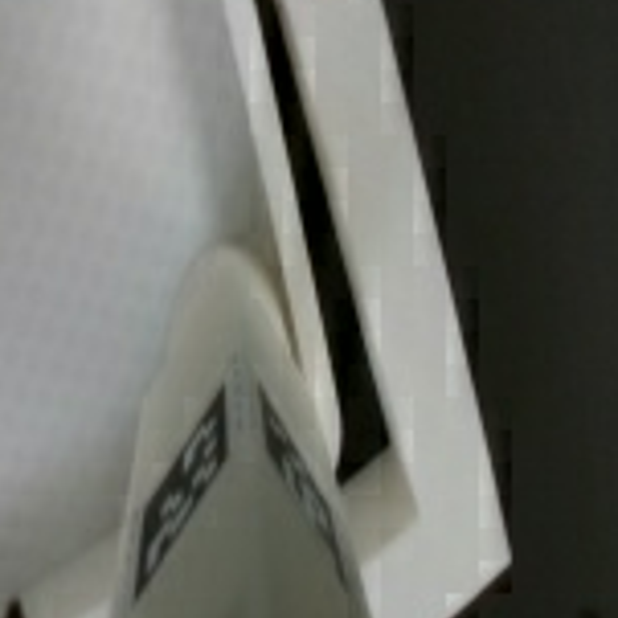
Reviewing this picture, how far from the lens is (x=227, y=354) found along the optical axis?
12.3cm

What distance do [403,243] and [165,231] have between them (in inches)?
2.65

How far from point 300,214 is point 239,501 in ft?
0.356

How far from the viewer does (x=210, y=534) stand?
0.086 metres

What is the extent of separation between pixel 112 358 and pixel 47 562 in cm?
4.2

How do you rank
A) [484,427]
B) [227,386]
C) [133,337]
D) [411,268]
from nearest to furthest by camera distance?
[227,386] < [411,268] < [133,337] < [484,427]

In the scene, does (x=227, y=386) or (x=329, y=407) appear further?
(x=329, y=407)

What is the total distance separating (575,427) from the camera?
0.698 ft

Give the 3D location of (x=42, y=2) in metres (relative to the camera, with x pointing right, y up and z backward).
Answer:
(-0.071, 0.047, -0.170)

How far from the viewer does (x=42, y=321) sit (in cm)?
18.1

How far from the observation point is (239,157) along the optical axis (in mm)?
184

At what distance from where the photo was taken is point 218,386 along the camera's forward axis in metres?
0.116

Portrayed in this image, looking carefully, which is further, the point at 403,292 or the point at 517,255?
the point at 517,255

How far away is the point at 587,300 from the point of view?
0.207 meters

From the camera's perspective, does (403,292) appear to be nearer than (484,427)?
Yes

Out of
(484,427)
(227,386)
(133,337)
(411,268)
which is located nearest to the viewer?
(227,386)

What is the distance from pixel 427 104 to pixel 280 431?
10.1 centimetres

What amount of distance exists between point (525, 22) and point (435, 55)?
0.086 feet

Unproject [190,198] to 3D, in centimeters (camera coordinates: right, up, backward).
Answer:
(-3.4, 1.8, -18.3)

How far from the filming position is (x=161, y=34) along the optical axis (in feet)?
0.576

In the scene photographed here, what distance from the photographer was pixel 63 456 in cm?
18.7

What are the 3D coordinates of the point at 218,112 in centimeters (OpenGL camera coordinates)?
(-2.5, 3.1, -18.1)

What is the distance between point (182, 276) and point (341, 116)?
0.186 ft
